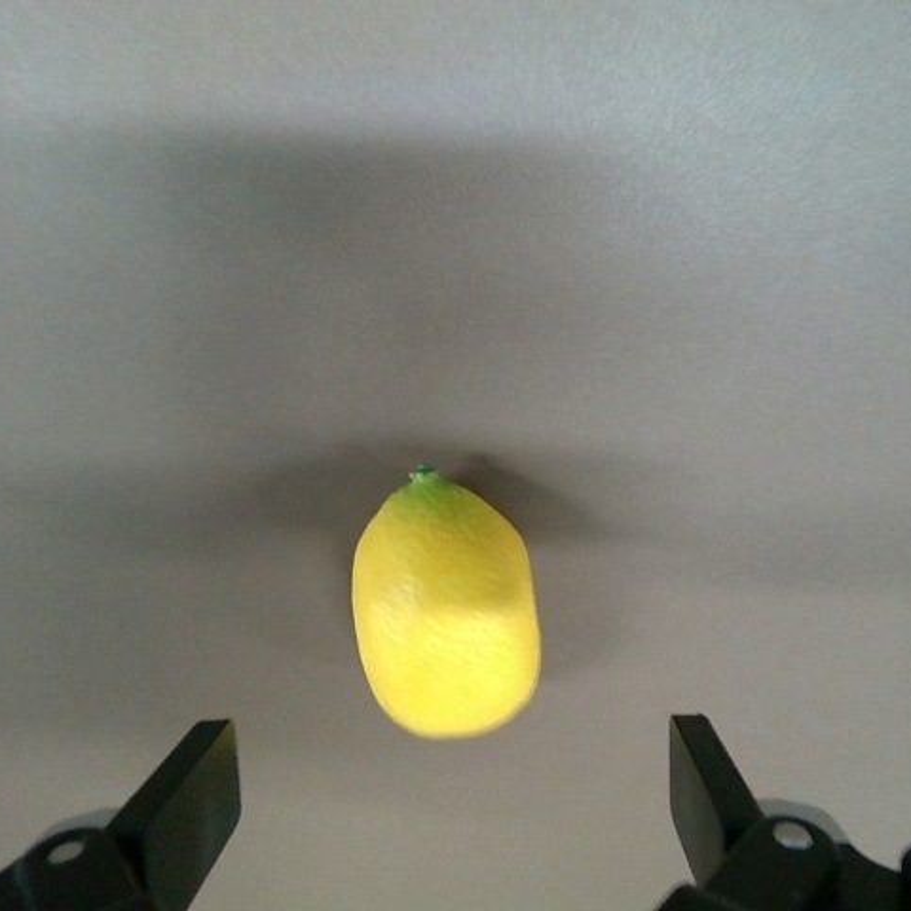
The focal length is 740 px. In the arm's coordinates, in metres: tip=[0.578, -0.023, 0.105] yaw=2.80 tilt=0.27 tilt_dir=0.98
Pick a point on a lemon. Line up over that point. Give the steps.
Lemon: at (443, 577)
Spot straight below the gripper: (477, 590)
Offset right in the picture ≈ -0.010 m
Offset up in the picture ≈ 0.005 m
Picture right, in the arm's axes = (cos(yaw), sin(yaw)) = (cos(2.80), sin(2.80)) = (-0.942, 0.335)
Picture up, in the arm's axes = (-sin(yaw), cos(yaw)) = (-0.335, -0.942)
Move = offset right × picture right + offset up × picture up = -0.010 × (-0.942, 0.335) + 0.005 × (-0.335, -0.942) = (0.008, -0.008) m
New position = tip + move = (0.578, -0.023) + (0.008, -0.008) = (0.586, -0.031) m
Distance to move = √(0.008² + (-0.008)²) = 0.011 m
Lined up to begin with (within 0.02 m)? 0.011 < 0.02, so yes
